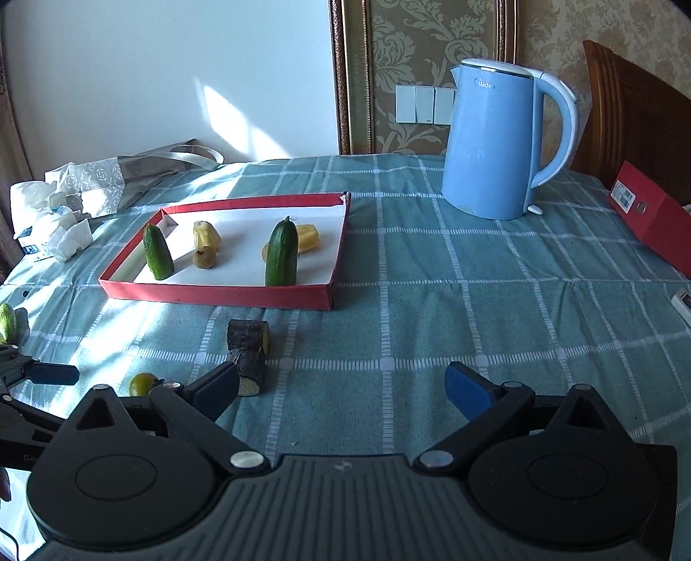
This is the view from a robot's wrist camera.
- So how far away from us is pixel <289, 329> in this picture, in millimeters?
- 313 mm
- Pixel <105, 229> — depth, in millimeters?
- 511 mm
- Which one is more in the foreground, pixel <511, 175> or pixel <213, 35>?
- pixel <511, 175>
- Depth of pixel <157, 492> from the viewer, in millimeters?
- 42 mm
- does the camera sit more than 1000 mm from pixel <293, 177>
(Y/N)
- N
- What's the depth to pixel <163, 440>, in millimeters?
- 55 mm
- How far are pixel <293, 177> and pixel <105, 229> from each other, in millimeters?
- 397 mm
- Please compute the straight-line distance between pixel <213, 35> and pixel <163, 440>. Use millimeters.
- 890 mm
